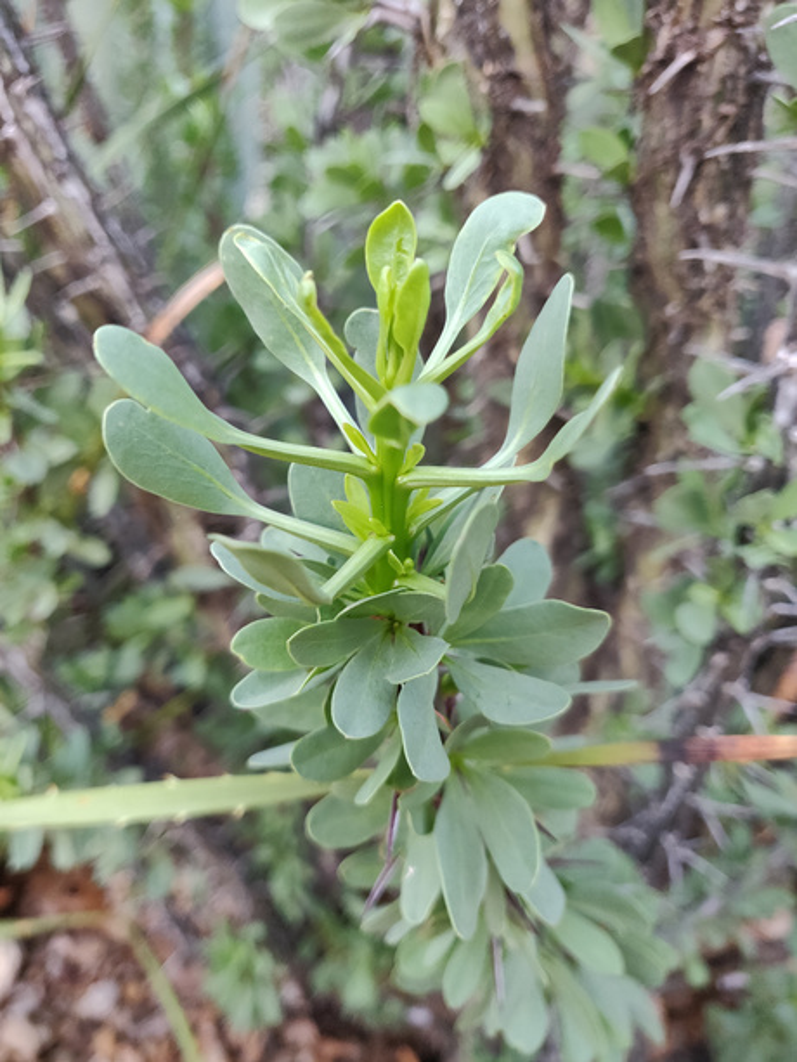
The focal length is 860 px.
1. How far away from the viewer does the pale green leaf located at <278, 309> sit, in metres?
Around 0.169m.
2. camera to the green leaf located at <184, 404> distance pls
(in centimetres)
Roughly 15.0cm.
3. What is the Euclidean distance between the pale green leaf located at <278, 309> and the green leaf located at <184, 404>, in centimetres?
My estimate is 3.2cm.
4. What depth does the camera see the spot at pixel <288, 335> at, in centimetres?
Roughly 17.2cm from the viewpoint.
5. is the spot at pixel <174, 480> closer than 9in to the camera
Yes
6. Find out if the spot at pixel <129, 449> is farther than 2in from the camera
Yes
